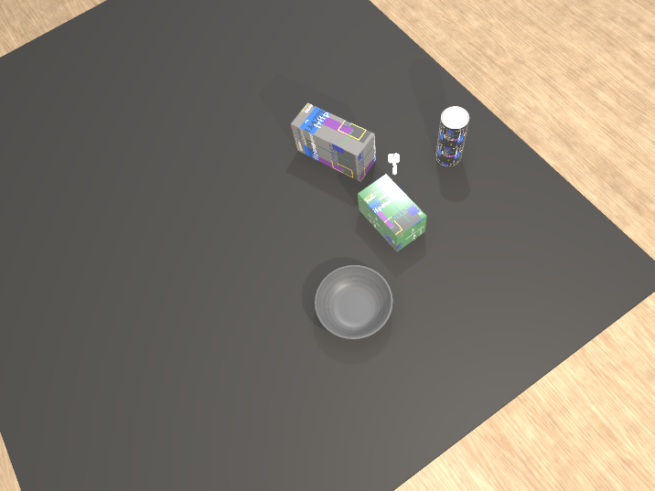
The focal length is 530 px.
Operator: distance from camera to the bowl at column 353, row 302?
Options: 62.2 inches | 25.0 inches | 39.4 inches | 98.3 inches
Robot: 39.4 inches
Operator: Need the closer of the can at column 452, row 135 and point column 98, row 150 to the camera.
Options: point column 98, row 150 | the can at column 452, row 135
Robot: the can at column 452, row 135
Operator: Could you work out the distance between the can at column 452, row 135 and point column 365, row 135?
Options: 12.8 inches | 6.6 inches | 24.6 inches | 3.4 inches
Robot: 6.6 inches
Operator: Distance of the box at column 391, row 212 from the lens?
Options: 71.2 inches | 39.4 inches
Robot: 39.4 inches
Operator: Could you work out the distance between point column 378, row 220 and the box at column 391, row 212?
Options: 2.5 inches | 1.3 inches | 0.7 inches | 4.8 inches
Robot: 1.3 inches
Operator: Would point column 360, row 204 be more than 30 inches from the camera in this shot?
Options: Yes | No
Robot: Yes
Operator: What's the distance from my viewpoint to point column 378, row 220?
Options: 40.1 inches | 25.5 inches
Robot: 40.1 inches
